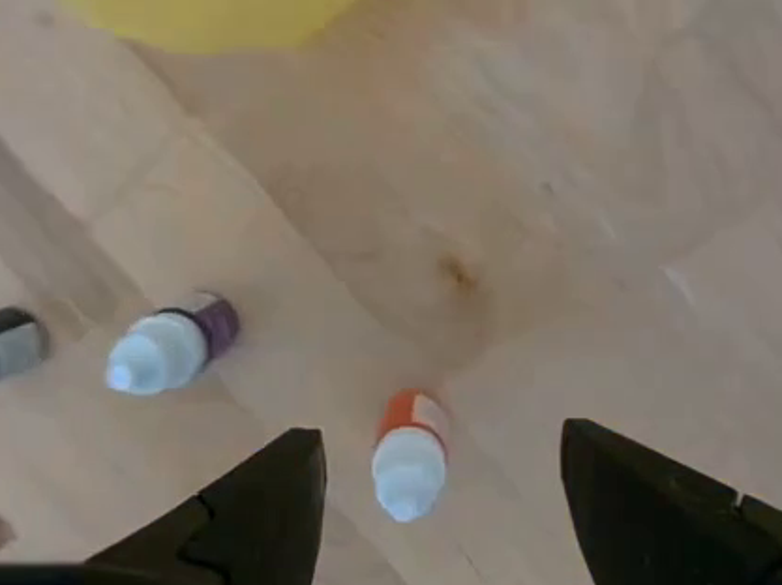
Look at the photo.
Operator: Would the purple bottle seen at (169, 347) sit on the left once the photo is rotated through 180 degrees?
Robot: no
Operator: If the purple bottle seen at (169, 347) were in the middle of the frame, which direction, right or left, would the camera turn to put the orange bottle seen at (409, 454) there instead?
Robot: right
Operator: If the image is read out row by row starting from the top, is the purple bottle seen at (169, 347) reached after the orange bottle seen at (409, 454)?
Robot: no
